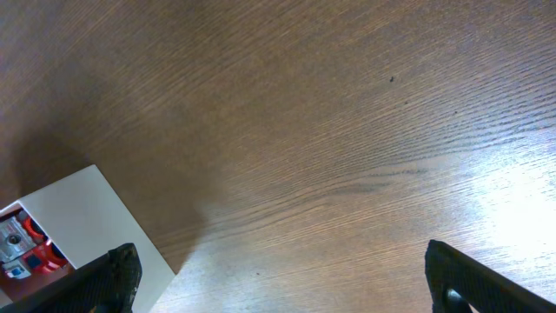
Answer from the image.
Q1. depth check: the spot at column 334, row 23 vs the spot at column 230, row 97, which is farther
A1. the spot at column 230, row 97

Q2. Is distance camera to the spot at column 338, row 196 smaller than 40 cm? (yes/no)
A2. yes

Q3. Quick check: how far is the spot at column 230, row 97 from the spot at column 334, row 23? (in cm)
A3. 11.7 cm

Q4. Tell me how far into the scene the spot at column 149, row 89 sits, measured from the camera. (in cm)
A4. 30.1 cm

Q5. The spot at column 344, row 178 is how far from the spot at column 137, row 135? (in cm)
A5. 23.8 cm

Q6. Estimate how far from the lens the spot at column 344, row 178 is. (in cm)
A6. 28.1 cm

